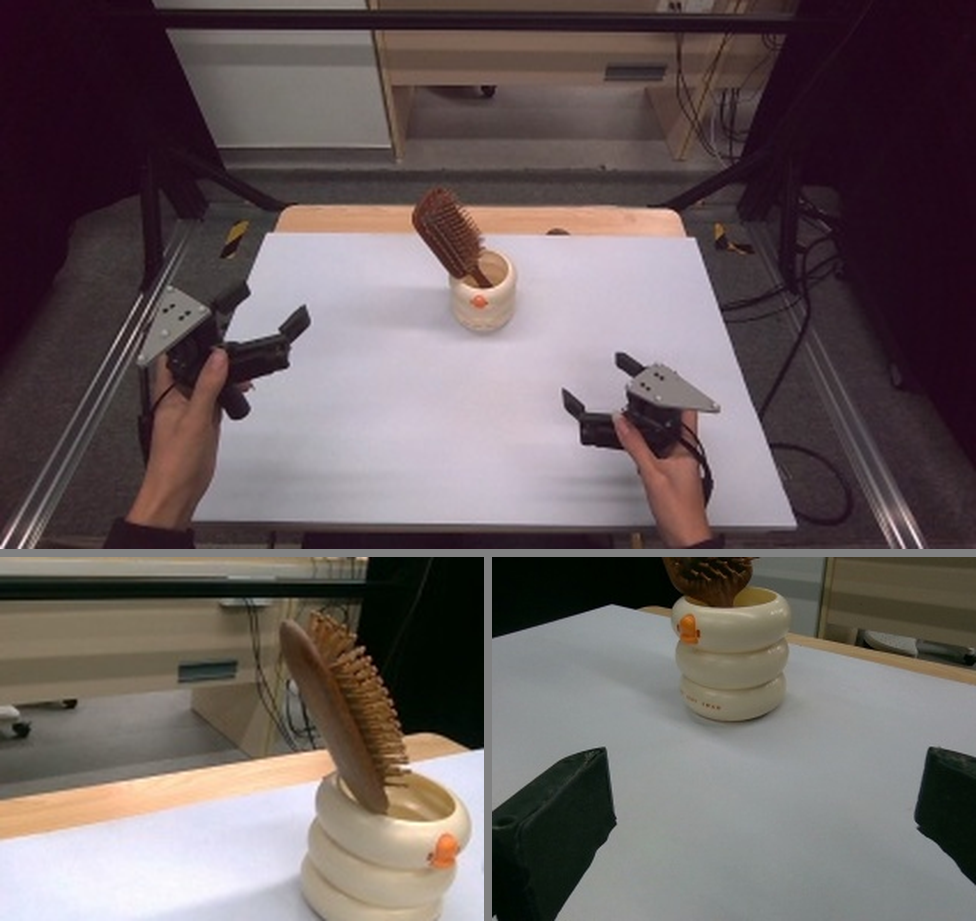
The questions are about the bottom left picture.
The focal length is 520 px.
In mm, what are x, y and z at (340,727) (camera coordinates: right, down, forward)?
(54, -7, 297)

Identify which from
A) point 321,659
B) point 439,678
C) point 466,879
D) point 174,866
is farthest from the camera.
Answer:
point 439,678

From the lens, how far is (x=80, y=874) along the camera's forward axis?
0.393 metres

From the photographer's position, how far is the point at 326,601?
1803 mm

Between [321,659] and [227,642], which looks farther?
[227,642]

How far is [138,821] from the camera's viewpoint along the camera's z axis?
0.471 metres

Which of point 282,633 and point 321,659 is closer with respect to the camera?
point 321,659

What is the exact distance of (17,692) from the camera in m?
1.411

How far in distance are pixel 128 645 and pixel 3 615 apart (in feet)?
1.186

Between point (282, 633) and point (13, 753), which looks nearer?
point (282, 633)

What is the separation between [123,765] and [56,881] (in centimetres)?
147.7

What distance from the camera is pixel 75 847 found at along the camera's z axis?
421 millimetres

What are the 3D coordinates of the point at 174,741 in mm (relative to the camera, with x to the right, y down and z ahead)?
(-271, 10, 2057)

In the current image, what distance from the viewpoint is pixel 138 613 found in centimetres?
148.3

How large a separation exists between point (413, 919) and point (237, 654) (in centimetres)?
141.5

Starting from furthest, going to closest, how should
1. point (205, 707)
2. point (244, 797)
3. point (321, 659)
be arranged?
point (205, 707) → point (244, 797) → point (321, 659)

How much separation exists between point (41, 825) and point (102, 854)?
3.48 inches

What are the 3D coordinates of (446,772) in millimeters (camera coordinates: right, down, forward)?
(242, 41, 653)

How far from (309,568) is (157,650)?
54.8 cm

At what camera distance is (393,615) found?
5.096 feet

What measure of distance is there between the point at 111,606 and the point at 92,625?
76 mm

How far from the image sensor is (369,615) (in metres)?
1.607

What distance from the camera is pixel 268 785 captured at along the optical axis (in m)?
0.592
